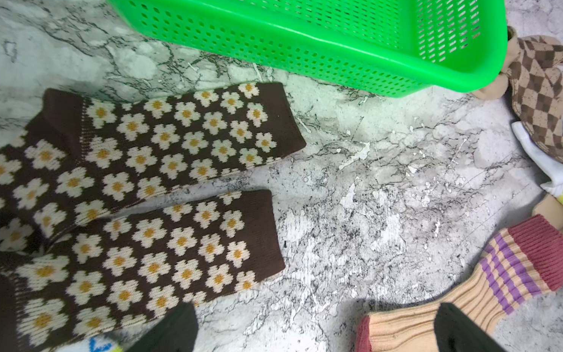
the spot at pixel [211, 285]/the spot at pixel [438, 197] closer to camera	the spot at pixel [211, 285]
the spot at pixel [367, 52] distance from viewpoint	16.6 cm
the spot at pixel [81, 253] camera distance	19.1 cm
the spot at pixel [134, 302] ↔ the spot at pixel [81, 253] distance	4.8 cm
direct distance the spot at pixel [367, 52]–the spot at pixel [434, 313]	24.6 cm
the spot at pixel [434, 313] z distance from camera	24.6 cm
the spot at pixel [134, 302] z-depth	19.6 cm
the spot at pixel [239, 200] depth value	22.3 cm
